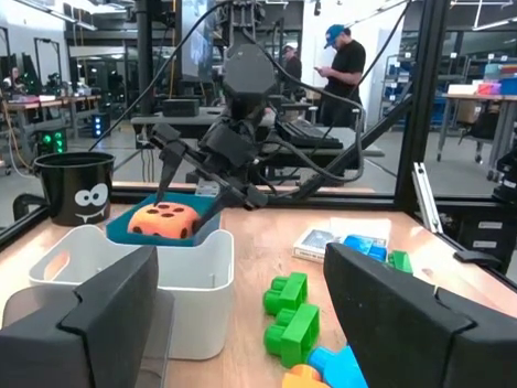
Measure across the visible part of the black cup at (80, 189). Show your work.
Real span ≈ 10.6 cm
Opposite edges: (43, 189), (111, 189)
Span in pixels = 111 - 43 = 68 px
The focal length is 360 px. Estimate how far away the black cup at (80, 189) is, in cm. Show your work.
Depth = focal length · real span / span in pixels = 360 · 10.6 / 68 = 56.1 cm
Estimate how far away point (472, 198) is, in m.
0.779
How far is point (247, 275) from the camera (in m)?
0.494
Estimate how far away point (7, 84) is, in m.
3.851
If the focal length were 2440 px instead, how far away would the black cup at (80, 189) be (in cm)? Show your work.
Depth = focal length · real span / span in pixels = 2440 · 10.6 / 68 = 380.4 cm
